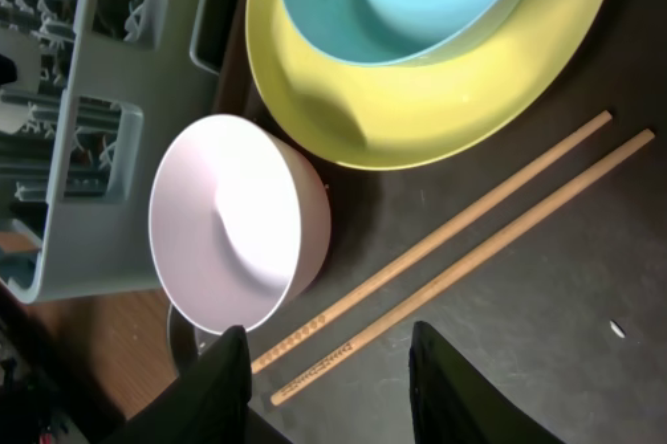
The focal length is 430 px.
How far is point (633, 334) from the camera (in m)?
0.169
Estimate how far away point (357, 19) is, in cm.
22.4
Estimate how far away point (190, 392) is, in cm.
6.4
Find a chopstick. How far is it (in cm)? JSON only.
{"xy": [539, 212], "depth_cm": 18.7}
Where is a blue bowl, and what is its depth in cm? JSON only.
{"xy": [379, 15], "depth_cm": 22.6}
